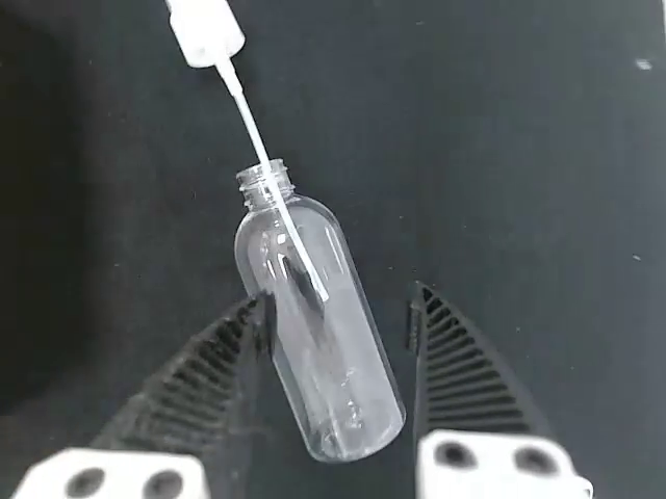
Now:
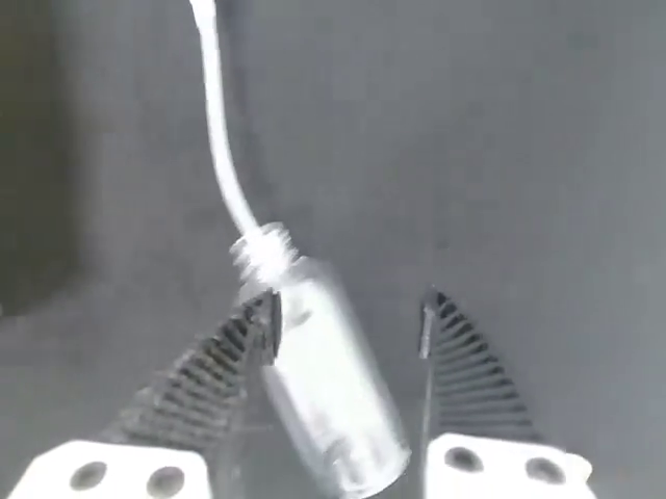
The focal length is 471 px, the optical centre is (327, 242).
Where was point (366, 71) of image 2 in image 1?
[350, 131]
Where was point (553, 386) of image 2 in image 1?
[549, 406]
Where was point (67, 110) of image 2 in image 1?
[83, 176]
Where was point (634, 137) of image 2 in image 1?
[561, 175]
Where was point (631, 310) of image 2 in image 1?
[594, 323]
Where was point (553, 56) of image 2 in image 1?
[489, 115]
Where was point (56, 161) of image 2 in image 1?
[72, 225]
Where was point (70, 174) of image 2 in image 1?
[85, 236]
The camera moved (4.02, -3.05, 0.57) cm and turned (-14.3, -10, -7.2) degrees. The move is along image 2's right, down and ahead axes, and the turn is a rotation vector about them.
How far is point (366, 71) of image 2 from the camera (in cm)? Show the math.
Match in image 1: (350, 131)
Lens distortion: small
With the camera's turn undone = (350, 131) rotated by (14.3, 10, 7.2) degrees = (464, 1)
Parallax in x = 464 - 366 = 98 px
Pixels from centre = 464 - 327 = 137 px
Depth = (focal length * move right - pixels from centre * move ahead) / parallax = (471 * 4.02 - 137 * 0.57) / 98 = (1893.42 - 78.09) / 98 = 1815.33 / 98 = 18.5 cm
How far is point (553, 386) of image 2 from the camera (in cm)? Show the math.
Match in image 1: (549, 406)
Lens distortion: small
With the camera's turn undone = (549, 406) rotated by (14.3, 10, 7.2) degrees = (624, 324)
Parallax in x = 624 - 553 = 71 px
Pixels from centre = 624 - 327 = 297 px
Depth = (focal length * move right - pixels from centre * move ahead) / parallax = (471 * 4.02 - 297 * 0.57) / 71 = (1893.42 - 169.29) / 71 = 1724.13 / 71 = 24.3 cm
